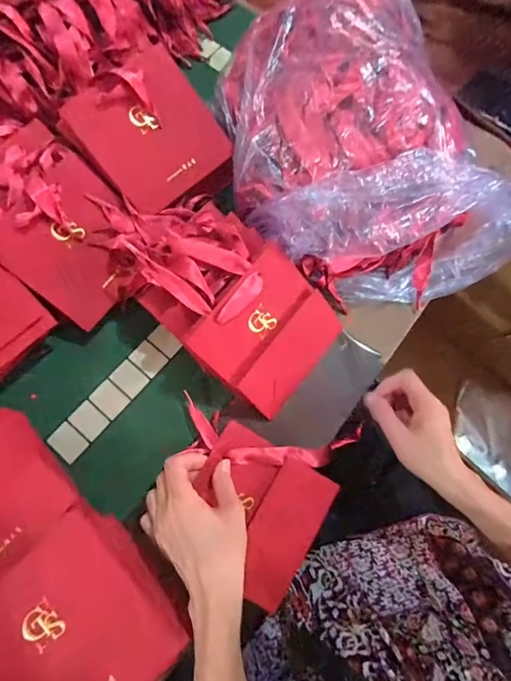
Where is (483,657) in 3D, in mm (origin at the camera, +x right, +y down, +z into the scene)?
(213, 295, 373)

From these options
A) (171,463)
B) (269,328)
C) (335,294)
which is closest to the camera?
(171,463)

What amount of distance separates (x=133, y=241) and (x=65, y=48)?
251 millimetres

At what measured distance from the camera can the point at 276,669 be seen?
0.43m

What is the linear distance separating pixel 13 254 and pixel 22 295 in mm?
43

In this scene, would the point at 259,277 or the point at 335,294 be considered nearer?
the point at 259,277

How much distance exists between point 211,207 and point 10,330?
0.824 ft

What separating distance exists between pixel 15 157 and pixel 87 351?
22.2 centimetres

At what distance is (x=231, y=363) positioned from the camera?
411 mm

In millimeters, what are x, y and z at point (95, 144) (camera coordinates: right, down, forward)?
(-174, -214, 436)

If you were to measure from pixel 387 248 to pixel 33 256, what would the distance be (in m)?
0.38

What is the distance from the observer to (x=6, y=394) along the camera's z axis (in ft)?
1.37

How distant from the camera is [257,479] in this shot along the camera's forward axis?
418mm

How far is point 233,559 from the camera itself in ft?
1.11

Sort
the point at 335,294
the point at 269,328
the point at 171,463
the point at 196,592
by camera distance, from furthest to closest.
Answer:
the point at 335,294 → the point at 269,328 → the point at 171,463 → the point at 196,592

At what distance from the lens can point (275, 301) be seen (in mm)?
419

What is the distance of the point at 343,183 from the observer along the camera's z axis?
40.0 centimetres

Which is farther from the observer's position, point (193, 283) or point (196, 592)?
point (193, 283)

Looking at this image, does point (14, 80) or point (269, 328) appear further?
point (14, 80)

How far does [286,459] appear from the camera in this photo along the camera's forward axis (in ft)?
1.38

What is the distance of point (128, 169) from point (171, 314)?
18.0 centimetres

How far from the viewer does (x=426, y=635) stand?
39.3cm

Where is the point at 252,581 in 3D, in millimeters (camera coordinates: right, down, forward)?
(-3, 236, 392)
